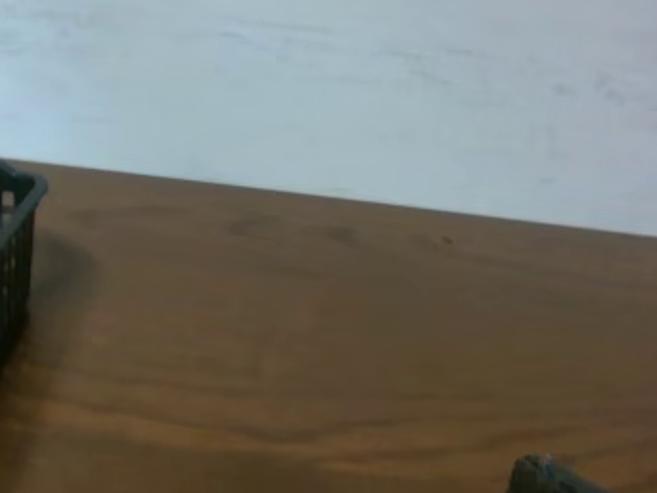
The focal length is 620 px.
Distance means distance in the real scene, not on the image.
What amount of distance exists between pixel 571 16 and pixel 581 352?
282mm

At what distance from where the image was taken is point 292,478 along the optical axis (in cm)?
31.2

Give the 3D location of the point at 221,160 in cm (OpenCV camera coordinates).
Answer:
(-10.5, -8.4, 59.8)

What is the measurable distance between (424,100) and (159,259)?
0.926 ft

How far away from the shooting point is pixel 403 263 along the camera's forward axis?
0.542 m

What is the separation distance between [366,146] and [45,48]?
308 millimetres

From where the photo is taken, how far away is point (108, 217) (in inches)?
20.39

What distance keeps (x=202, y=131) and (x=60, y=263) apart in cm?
20.3

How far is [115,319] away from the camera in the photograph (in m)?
0.395

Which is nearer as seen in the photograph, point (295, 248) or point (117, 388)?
point (117, 388)

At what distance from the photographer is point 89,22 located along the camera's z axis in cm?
51.8

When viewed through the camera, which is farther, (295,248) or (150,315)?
(295,248)

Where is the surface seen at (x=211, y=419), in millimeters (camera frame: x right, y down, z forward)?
(-65, 95, 335)

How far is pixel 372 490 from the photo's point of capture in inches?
12.52

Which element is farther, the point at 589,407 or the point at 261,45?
the point at 261,45

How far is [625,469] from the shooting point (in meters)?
0.374

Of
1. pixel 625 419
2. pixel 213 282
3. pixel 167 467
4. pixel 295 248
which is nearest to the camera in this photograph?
pixel 167 467

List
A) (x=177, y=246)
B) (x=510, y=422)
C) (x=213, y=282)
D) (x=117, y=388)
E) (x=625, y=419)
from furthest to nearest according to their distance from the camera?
(x=177, y=246) > (x=213, y=282) > (x=625, y=419) > (x=510, y=422) > (x=117, y=388)

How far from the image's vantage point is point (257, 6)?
1.738 feet

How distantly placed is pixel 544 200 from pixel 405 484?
0.404 metres

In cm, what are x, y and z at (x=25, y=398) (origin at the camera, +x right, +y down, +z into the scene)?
(-16.7, 8.4, 31.7)

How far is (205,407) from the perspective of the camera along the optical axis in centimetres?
34.3

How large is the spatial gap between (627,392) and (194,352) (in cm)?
28.2
